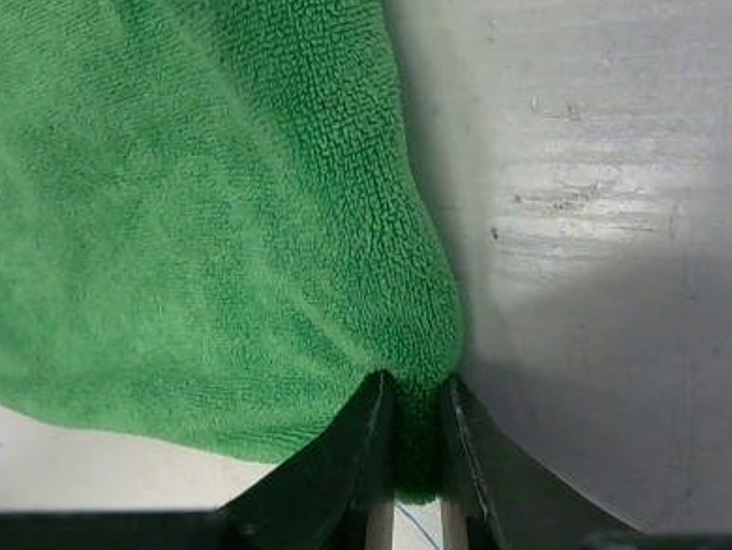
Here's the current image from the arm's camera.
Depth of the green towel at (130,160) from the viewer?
approximately 7.2 inches
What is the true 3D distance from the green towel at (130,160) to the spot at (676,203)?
approximately 5.1 inches
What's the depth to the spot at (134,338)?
approximately 8.2 inches
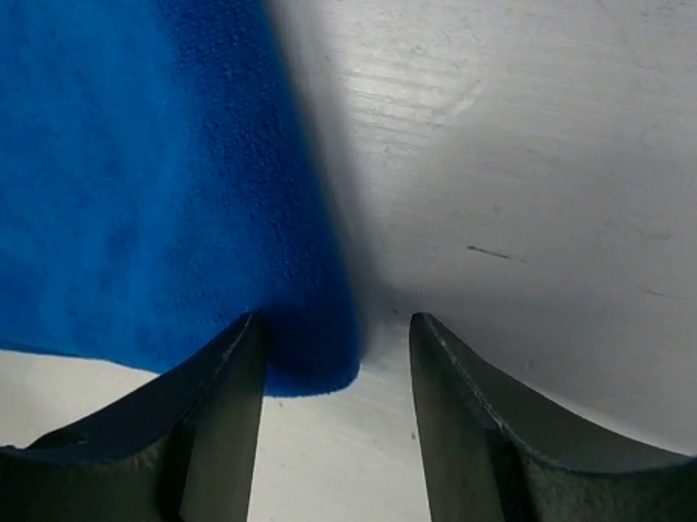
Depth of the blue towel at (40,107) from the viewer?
approximately 6.5 inches
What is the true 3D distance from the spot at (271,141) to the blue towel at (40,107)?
approximately 3.0 inches
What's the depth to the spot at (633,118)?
approximately 4.2 inches
